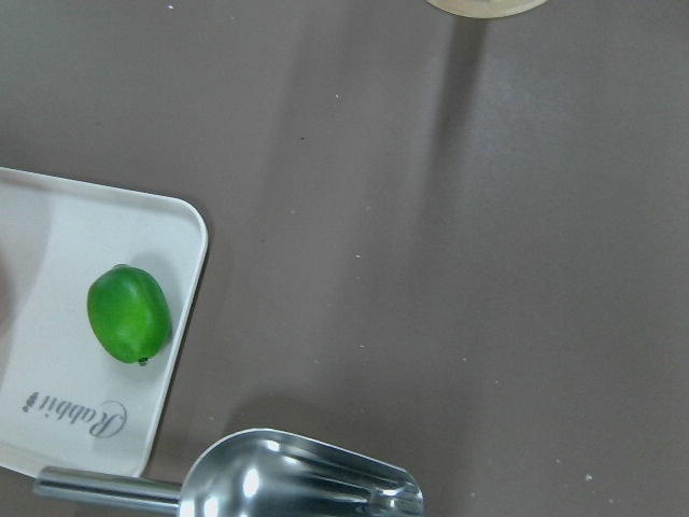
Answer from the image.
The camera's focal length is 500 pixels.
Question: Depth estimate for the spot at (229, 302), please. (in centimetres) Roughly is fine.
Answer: Somewhere near 37 cm.

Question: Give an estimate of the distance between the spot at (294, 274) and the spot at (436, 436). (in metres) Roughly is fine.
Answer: Close to 0.15 m.

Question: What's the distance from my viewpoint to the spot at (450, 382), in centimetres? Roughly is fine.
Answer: Somewhere near 33 cm.

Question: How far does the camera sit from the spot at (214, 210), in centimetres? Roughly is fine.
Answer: It's about 39 cm away.

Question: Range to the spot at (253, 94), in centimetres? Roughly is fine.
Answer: About 41 cm.

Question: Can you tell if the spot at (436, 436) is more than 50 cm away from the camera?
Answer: Nope.

